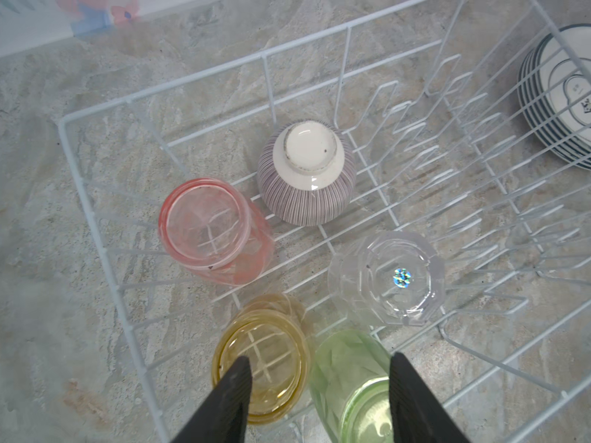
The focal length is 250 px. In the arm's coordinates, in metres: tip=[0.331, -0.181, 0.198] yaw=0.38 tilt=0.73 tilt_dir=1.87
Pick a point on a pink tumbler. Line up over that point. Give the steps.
Pink tumbler: pixel (214, 229)
Where the gripper would land: (305, 340)
Offset right in the image ~ -0.066 m
Offset up in the image ~ 0.069 m
Image right, in the arm's axes = (cos(yaw), sin(yaw)) = (cos(0.38), sin(0.38)) = (0.929, 0.371)
Image up, in the arm's axes = (-sin(yaw), cos(yaw)) = (-0.371, 0.929)
Move = offset right * image right + offset up * image up = -0.066 * (0.929, 0.371) + 0.069 * (-0.371, 0.929) = (-0.087, 0.040) m
Goal = tip + move = (0.331, -0.181) + (-0.087, 0.040) = (0.244, -0.141) m
Distance to move = sqrt((-0.087)**2 + 0.040**2) = 0.096 m
Lined up to begin with (within 0.02 m)? 0.096 >= 0.02, so no
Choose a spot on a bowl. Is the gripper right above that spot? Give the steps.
Bowl: pixel (307, 167)
Where the gripper would land: (305, 340)
Offset right in the image ~ 0.002 m
Offset up in the image ~ 0.132 m
Image right, in the arm's axes = (cos(yaw), sin(yaw)) = (cos(0.38), sin(0.38)) = (0.929, 0.371)
Image up, in the arm's axes = (-sin(yaw), cos(yaw)) = (-0.371, 0.929)
Move = offset right * image right + offset up * image up = 0.002 * (0.929, 0.371) + 0.132 * (-0.371, 0.929) = (-0.047, 0.123) m
Goal = tip + move = (0.331, -0.181) + (-0.047, 0.123) = (0.284, -0.058) m
Distance to move = sqrt((-0.047)**2 + 0.123**2) = 0.132 m
Lined up (within 0.02 m)? 0.132 >= 0.02, so no
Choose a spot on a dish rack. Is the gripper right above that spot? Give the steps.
Dish rack: pixel (536, 228)
Where the gripper would land: (305, 340)
Offset right in the image ~ 0.310 m
Offset up in the image ~ 0.107 m
Image right, in the arm's axes = (cos(yaw), sin(yaw)) = (cos(0.38), sin(0.38)) = (0.929, 0.371)
Image up, in the arm's axes = (-sin(yaw), cos(yaw)) = (-0.371, 0.929)
Move = offset right * image right + offset up * image up = 0.310 * (0.929, 0.371) + 0.107 * (-0.371, 0.929) = (0.248, 0.214) m
Goal = tip + move = (0.331, -0.181) + (0.248, 0.214) = (0.579, 0.033) m
Distance to move = sqrt(0.248**2 + 0.214**2) = 0.328 m
Lined up (within 0.02 m)? 0.328 >= 0.02, so no
